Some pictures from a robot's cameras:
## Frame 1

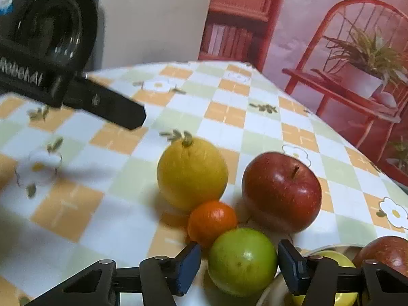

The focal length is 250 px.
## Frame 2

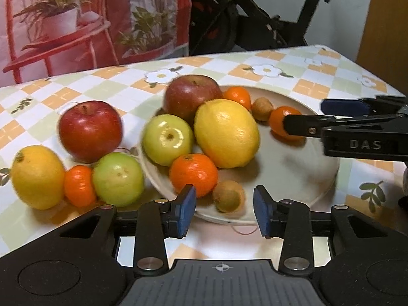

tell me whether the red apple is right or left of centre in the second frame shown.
left
